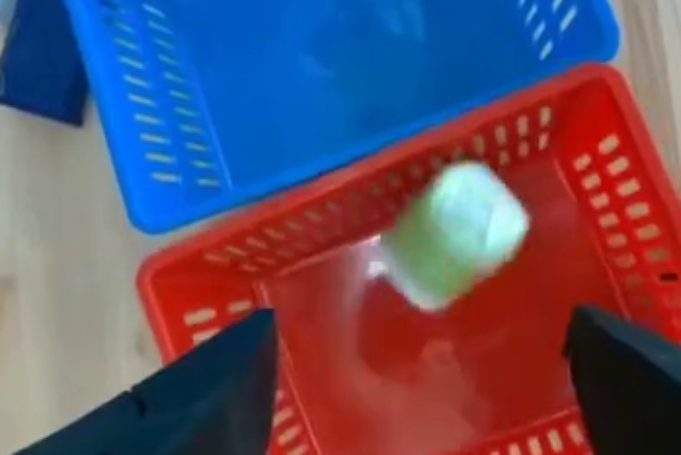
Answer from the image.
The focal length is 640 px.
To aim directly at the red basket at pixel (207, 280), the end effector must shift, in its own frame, down.
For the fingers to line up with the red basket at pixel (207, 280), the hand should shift 7 cm to the left.
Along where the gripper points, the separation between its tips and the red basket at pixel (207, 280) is 10 cm.
